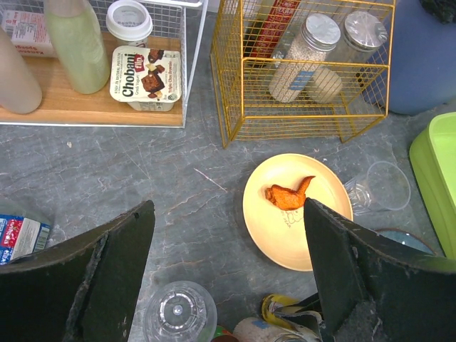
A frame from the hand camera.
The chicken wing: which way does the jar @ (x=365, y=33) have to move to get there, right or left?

left

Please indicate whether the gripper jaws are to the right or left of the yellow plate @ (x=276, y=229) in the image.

left

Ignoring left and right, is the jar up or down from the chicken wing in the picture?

up

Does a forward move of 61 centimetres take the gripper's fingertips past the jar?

yep

